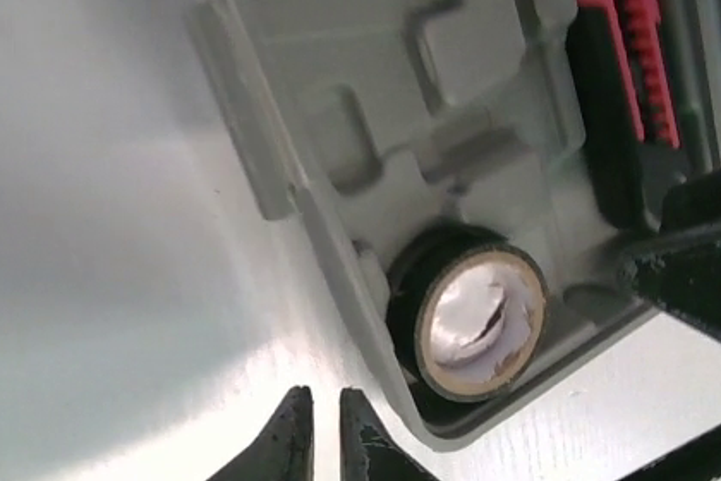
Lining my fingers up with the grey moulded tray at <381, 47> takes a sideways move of 0.014 m right.
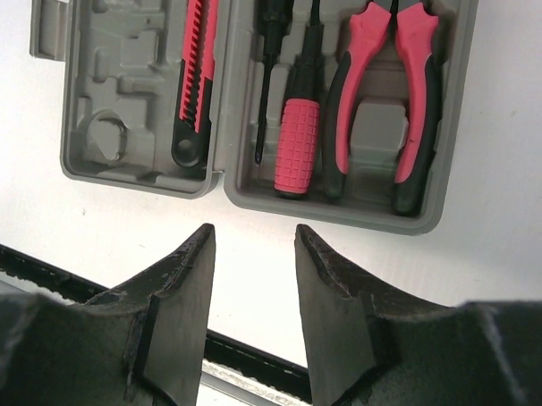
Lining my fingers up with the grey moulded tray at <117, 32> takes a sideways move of 0.097 m left.
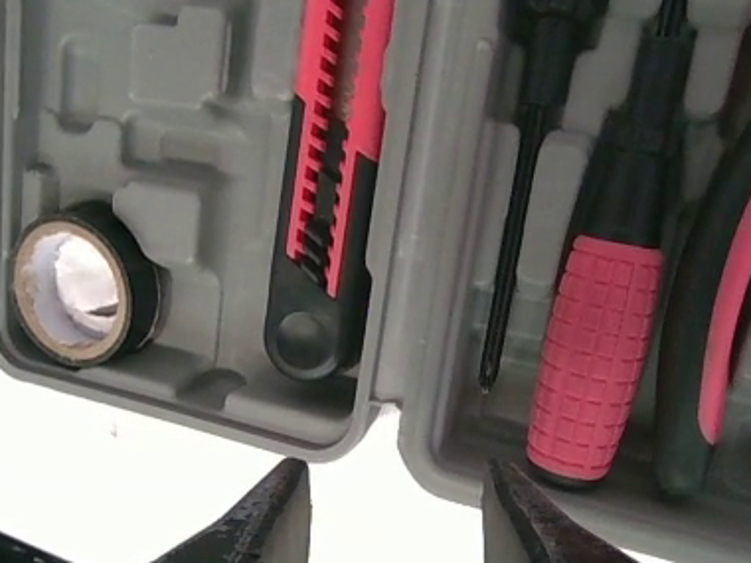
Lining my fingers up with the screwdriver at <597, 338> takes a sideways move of 0.043 m right.
